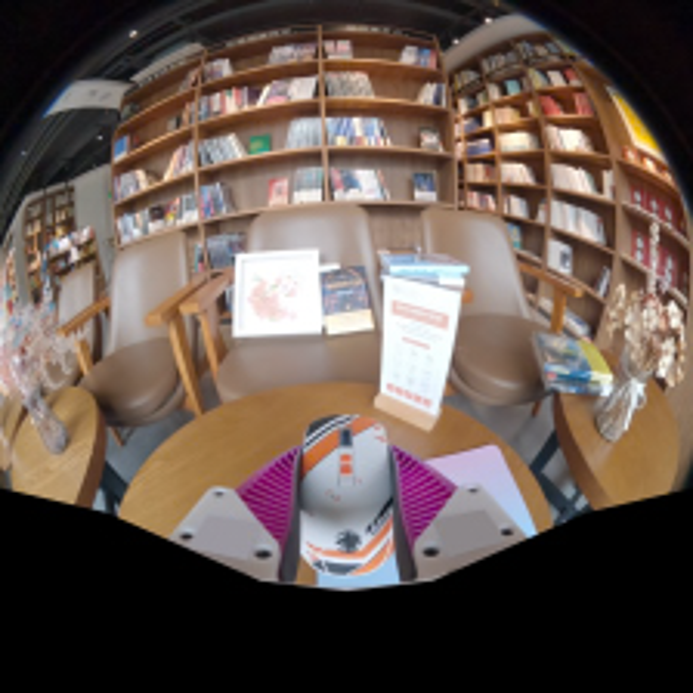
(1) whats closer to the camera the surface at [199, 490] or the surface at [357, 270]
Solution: The surface at [199, 490]
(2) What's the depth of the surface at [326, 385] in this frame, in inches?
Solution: 19 in
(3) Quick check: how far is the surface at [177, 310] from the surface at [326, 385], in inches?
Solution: 19 in
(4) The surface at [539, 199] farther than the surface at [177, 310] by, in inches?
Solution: 44 in
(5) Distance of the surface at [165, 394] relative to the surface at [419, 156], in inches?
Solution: 79 in
